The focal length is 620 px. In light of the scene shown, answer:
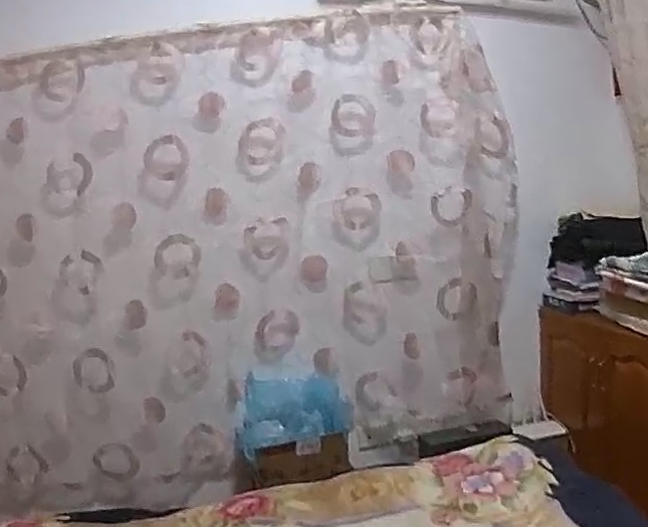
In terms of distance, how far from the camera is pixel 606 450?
1896 millimetres

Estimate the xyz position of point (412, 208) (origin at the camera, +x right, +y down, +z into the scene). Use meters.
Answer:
(0.300, -0.194, 2.131)

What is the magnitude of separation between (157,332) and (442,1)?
1.550 meters

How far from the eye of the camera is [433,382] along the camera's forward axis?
214.5 centimetres

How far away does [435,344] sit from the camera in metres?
2.149

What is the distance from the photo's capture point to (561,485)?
128.0 cm

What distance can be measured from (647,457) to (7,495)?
216.5 cm

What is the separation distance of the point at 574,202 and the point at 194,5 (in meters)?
1.562

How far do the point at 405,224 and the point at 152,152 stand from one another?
2.908ft

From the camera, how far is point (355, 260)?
2.123 metres

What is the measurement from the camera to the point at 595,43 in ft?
7.401

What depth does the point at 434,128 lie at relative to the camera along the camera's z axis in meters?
2.134

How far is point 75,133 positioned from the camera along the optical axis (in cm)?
189.6

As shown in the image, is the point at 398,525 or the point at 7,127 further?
the point at 7,127

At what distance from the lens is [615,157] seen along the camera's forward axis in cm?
227.1

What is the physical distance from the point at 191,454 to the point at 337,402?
53.6 cm

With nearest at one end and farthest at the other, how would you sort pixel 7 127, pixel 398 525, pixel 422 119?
pixel 398 525 < pixel 7 127 < pixel 422 119

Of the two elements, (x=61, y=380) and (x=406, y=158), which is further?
(x=406, y=158)

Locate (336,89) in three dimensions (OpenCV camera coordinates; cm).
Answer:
(3.0, -60.5, 207.7)

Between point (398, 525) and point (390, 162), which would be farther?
point (390, 162)

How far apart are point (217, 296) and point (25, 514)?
103.3cm

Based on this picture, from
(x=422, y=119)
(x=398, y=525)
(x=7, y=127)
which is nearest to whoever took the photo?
(x=398, y=525)

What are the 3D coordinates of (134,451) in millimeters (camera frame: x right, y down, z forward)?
(-660, 608, 1975)
